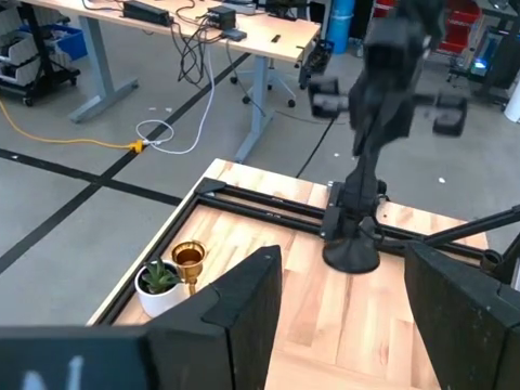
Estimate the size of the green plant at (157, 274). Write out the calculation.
Physical size ≈ 5.4 cm
Edges: (150, 263), (167, 290)
Apparent size = √((167 − 150)² + (290 − 263)²) = 32 px
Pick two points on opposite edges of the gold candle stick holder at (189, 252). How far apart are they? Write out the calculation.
Physical size ≈ 2.6 cm
Edges: (176, 263), (202, 269)
Apparent size = √((202 − 176)² + (269 − 263)²) = 27 px
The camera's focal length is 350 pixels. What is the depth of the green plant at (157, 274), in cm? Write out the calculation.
Distance = focal length × physical size ÷ apparent size = 350 × 5.4 ÷ 32 = 59.1 cm
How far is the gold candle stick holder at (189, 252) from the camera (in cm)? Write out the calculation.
Distance = focal length × physical size ÷ apparent size = 350 × 2.6 ÷ 27 = 33.7 cm
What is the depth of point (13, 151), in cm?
213.4
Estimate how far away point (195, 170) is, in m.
2.280
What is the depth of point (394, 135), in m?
0.403
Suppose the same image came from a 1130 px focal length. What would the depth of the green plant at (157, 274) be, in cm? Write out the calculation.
Distance = focal length × physical size ÷ apparent size = 1130 × 5.4 ÷ 32 = 190.7 cm
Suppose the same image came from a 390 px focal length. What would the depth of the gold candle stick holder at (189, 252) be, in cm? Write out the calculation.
Distance = focal length × physical size ÷ apparent size = 390 × 2.6 ÷ 27 = 37.6 cm
